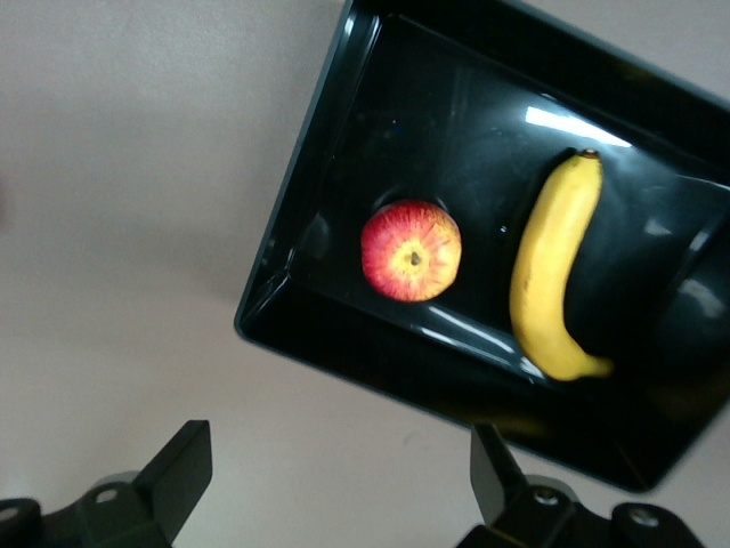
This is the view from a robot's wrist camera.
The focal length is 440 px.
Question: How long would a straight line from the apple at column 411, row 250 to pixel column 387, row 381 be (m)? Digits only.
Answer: 0.097

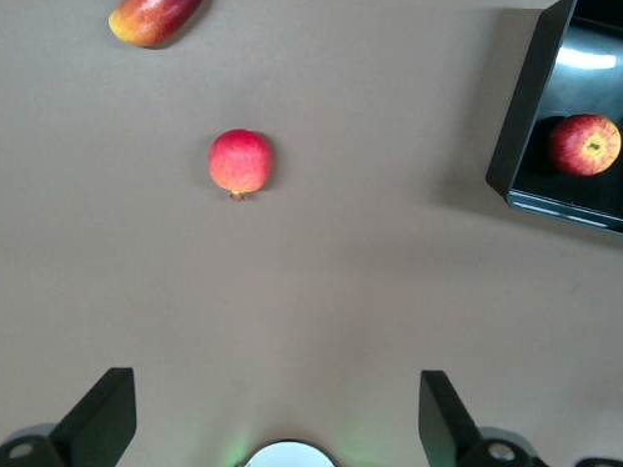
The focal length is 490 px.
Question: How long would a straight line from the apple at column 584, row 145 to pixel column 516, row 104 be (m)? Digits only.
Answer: 0.091

